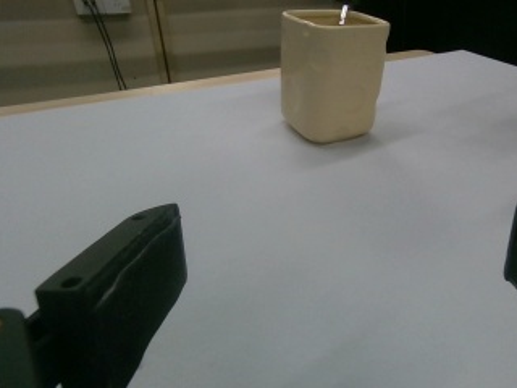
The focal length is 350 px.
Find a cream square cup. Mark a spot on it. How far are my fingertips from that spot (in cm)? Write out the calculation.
Where the fingertips would meet: at (340, 217), depth ≈ 11.4 cm
Cream square cup: at (332, 52), depth ≈ 28.9 cm
Forward = object depth - fingertip depth = 28.9 - 11.4 = 17.5 cm
Right of the fingertips ≈ 0.8 cm
Down from the fingertips ≈ -12.4 cm
Straight-line distance = sqrt(forward^2 + right^2 + down^2) = sqrt(17.5^2 + 0.8^2 + (-12.4)^2) = 21.5 cm
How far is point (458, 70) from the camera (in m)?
0.586
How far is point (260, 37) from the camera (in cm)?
161.0
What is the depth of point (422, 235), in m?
0.246
